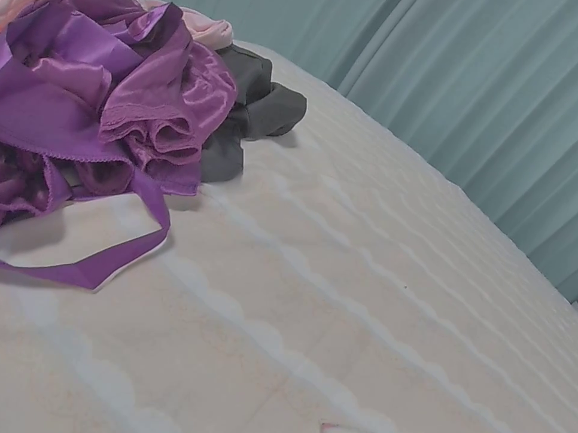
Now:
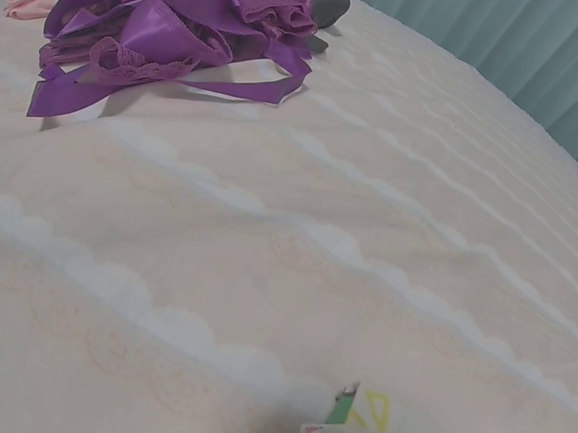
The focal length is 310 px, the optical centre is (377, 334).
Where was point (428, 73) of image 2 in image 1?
[396, 200]
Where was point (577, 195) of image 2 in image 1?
[555, 349]
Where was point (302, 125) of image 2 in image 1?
[112, 335]
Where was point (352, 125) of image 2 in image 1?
[208, 321]
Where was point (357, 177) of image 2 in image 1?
out of view
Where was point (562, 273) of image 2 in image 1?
out of view
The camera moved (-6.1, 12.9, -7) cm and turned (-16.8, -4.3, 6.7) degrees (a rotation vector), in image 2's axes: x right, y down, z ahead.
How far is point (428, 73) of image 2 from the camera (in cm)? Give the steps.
In image 1: (396, 200)
Lens distortion: too large to triangulate
Depth by eye ≈ 45.1 cm
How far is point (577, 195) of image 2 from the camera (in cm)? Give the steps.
In image 1: (555, 349)
Lens distortion: too large to triangulate
Depth by eye ≈ 54.4 cm
